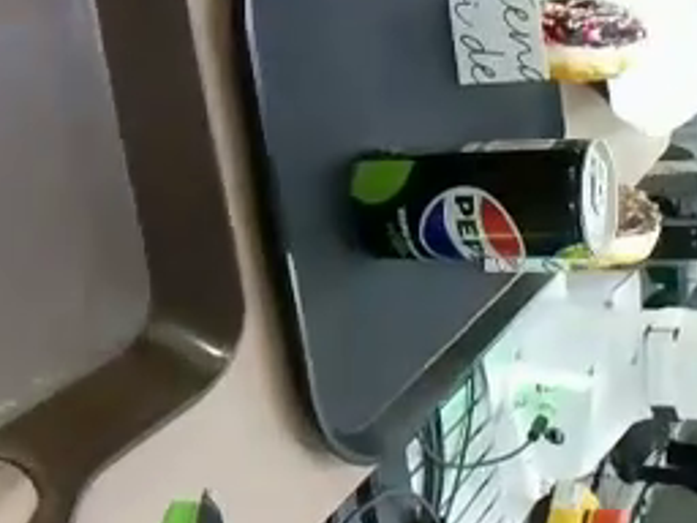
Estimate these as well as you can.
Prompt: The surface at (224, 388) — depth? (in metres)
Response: Estimated at 0.37 metres.

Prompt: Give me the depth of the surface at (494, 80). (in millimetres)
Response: Looks like 546 millimetres.

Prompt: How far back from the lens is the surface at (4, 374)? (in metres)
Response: Estimated at 0.28 metres.

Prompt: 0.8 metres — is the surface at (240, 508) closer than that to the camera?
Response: Yes.

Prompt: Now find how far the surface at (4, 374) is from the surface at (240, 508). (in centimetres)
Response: Just about 13 centimetres.

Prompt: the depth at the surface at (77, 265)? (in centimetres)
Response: The camera is 31 centimetres from the surface at (77, 265).

